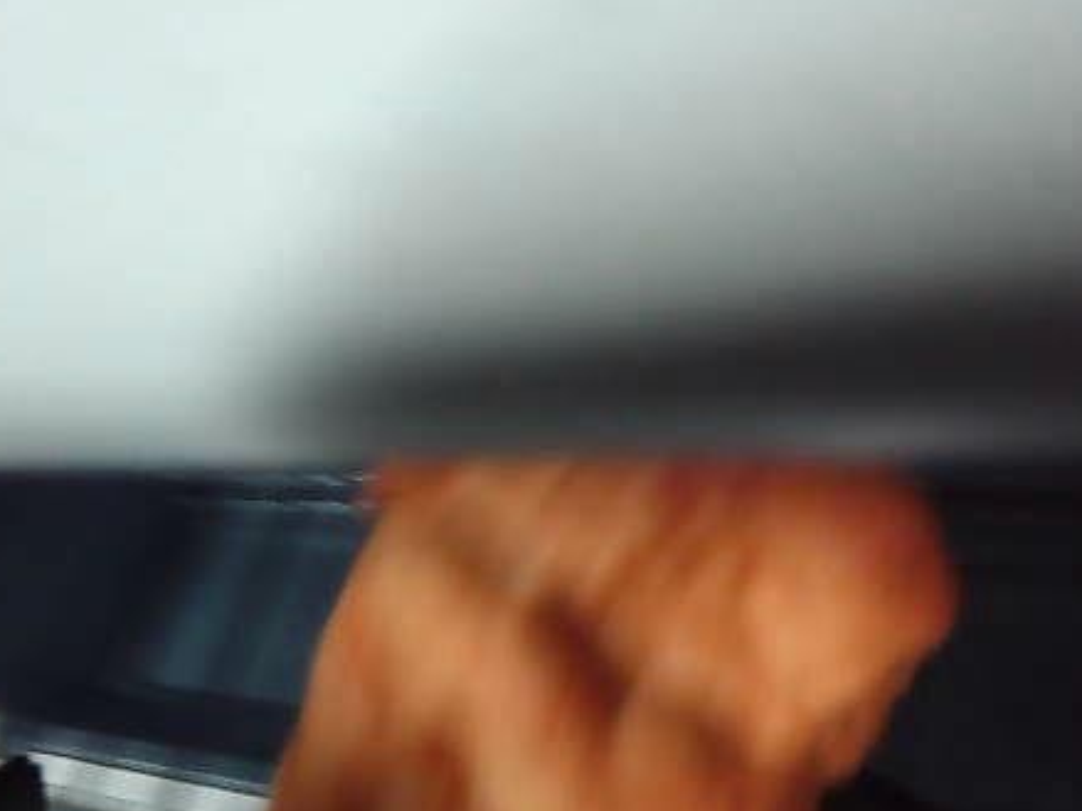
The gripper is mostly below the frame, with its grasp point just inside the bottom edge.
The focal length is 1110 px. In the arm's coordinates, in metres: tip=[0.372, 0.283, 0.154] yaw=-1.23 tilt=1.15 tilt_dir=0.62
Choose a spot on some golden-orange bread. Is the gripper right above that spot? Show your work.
Golden-orange bread: at (595, 679)
Going straight down, the gripper lands at: (430, 788)
Offset right in the picture ≈ 0.022 m
Offset up in the picture ≈ 0.007 m
Picture right, in the arm's axes = (cos(yaw), sin(yaw)) = (cos(-1.23), sin(-1.23)) = (0.334, -0.942)
Picture up, in the arm's axes = (-sin(yaw), cos(yaw)) = (0.942, 0.334)
Move = offset right × picture right + offset up × picture up = 0.022 × (0.334, -0.942) + 0.007 × (0.942, 0.334) = (0.014, -0.018) m
Target = tip + move = (0.372, 0.283) + (0.014, -0.018) = (0.386, 0.265) m
Length of the move = √(0.014² + (-0.018)²) = 0.023 m
Lined up (within 0.02 m)? 0.023 ≥ 0.02, so no
